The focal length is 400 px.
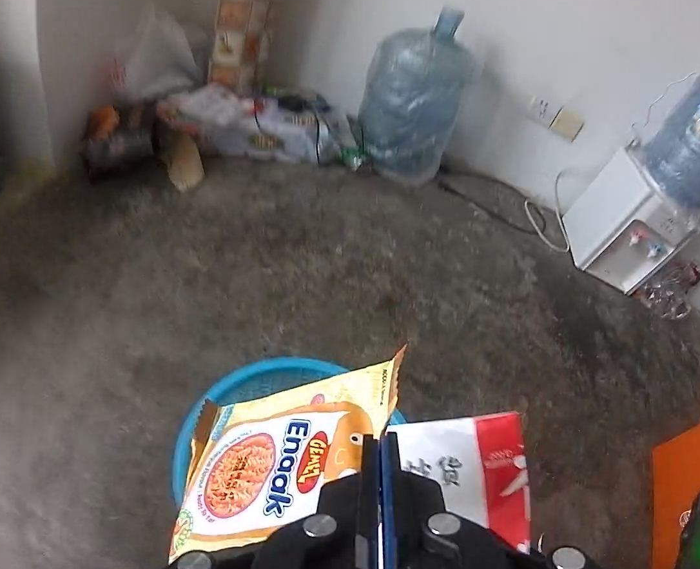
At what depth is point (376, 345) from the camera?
707 mm

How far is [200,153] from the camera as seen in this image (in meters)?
0.882

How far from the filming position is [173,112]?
80.6 cm

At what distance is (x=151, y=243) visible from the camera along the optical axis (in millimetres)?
717

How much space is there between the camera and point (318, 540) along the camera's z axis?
6.7 cm

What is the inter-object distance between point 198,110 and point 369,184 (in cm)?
46.4

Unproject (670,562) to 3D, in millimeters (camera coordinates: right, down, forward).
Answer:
(731, 589, 503)

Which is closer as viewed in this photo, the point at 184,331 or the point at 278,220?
the point at 184,331

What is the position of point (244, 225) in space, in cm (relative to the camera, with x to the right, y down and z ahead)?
(-21.7, -12.6, 80.0)

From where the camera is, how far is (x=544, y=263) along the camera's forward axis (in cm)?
101.8

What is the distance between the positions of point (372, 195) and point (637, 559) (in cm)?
108.8

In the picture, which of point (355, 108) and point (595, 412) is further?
point (355, 108)

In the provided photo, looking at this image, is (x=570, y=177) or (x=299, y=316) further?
(x=570, y=177)

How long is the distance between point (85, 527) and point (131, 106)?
0.876 meters

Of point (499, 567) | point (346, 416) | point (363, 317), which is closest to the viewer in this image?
point (499, 567)

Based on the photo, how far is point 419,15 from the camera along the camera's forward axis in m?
0.880

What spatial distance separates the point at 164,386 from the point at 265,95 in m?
0.779

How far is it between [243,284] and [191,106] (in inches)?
19.39

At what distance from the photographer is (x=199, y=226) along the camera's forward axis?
769 millimetres

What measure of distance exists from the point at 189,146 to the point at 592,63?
1.071 m

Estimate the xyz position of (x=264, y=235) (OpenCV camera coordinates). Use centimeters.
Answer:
(-17.3, -10.2, 79.6)

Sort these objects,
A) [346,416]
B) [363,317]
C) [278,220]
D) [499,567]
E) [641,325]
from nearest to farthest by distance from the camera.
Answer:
[499,567] → [346,416] → [363,317] → [278,220] → [641,325]

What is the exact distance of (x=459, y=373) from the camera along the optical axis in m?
0.718
